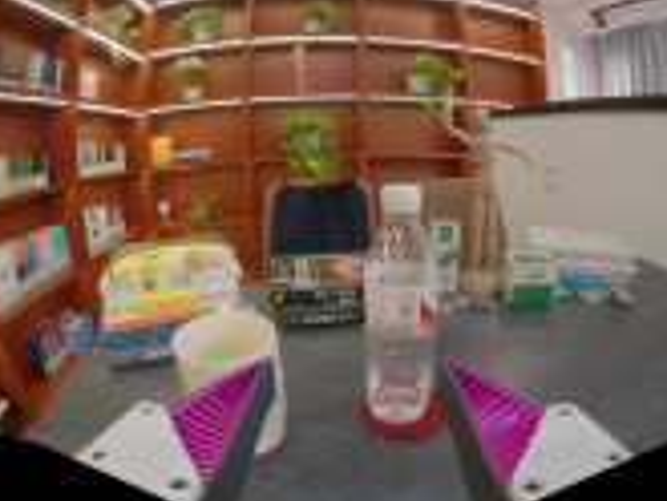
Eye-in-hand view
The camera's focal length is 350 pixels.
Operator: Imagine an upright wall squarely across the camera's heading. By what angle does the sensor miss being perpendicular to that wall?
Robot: Approx. 73 degrees
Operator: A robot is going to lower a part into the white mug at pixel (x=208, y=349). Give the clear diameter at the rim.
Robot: Approx. 7.9 centimetres
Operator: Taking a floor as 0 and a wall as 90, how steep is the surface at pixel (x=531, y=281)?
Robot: Approx. 89 degrees
